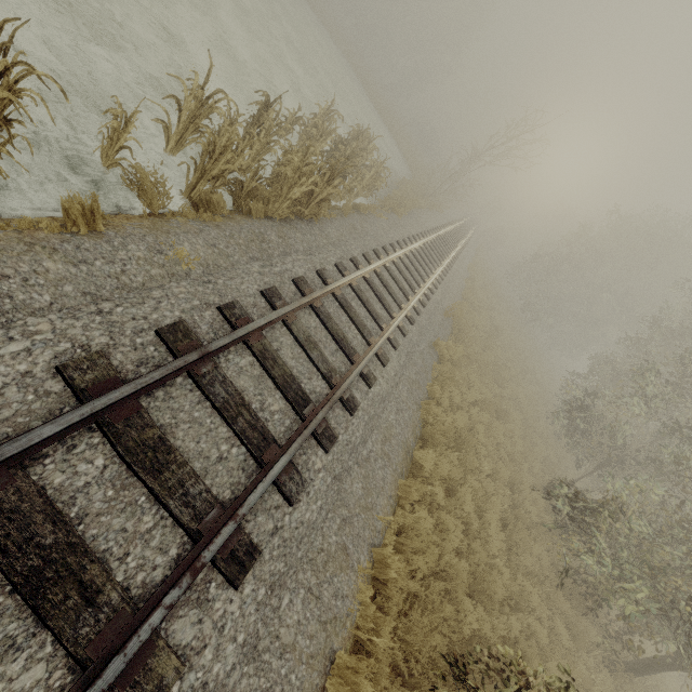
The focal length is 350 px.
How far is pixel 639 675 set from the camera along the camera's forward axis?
9148 mm

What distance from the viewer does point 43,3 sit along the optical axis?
6.41 meters

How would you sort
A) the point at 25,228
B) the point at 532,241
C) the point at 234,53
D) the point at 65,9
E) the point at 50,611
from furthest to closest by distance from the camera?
the point at 532,241 > the point at 234,53 > the point at 65,9 > the point at 25,228 > the point at 50,611

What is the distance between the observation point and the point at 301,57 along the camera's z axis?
20766 mm

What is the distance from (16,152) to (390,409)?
7.00 meters

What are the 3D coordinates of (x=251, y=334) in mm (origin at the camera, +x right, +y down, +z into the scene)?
(-1306, -157, 4777)

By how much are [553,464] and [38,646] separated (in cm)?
1850

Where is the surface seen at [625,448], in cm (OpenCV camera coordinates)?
(1084, 396, 1341)

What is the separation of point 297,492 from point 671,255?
34795mm

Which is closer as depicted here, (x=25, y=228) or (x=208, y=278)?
(x=25, y=228)

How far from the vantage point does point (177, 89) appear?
8422 millimetres

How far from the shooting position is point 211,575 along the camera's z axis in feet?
10.0

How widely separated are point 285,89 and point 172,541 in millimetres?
17881

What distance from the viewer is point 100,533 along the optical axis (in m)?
2.63

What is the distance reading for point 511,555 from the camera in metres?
8.61

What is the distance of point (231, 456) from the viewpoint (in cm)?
375

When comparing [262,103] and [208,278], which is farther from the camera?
[262,103]

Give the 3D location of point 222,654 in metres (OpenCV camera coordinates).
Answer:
(-1.02, 2.54, 2.84)

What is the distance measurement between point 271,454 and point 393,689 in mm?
3301

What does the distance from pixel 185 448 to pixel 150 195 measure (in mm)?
4109

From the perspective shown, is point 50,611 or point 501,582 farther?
point 501,582

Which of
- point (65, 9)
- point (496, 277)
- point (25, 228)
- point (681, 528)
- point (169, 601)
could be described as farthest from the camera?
point (496, 277)
